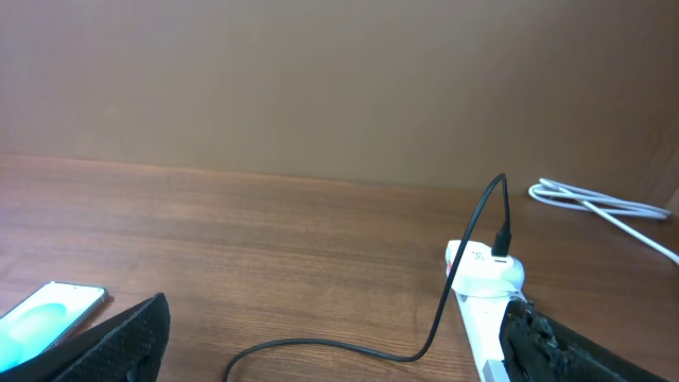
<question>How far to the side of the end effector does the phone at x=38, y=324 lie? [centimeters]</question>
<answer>26.4 cm left.</answer>
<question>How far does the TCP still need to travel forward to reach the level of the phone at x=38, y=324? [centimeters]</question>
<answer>Around 15.1 cm.</answer>
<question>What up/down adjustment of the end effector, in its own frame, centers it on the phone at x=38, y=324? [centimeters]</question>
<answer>16.2 cm down.</answer>
